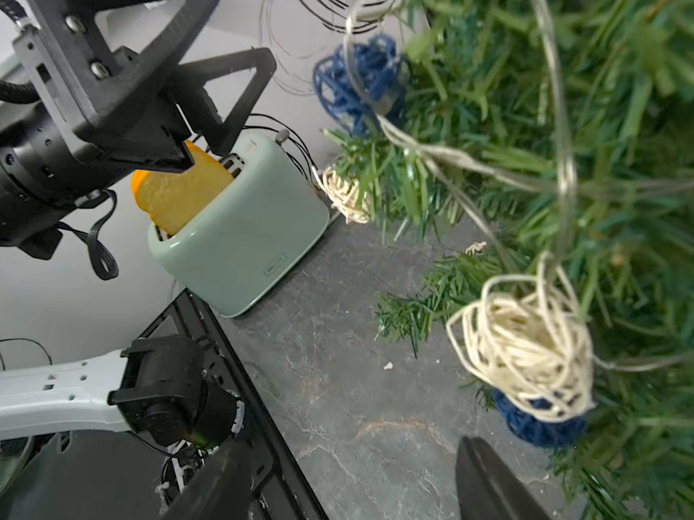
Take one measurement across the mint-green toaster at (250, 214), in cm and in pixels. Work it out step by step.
Actual size ≈ 21.6 cm
Opposite edges: (182, 284), (296, 169)
Size in pixels = sqrt((296 - 182)^2 + (284 - 169)^2) = 162 px
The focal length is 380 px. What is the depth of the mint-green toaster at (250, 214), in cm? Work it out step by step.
Distance from the camera = focal length * actual size / size in pixels = 380 * 21.6 / 162 = 50.7 cm
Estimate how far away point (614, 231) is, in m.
0.078
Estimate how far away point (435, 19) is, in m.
0.095
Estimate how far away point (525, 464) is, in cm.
30.6
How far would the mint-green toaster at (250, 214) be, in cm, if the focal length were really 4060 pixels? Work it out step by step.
Distance from the camera = focal length * actual size / size in pixels = 4060 * 21.6 / 162 = 541.3 cm
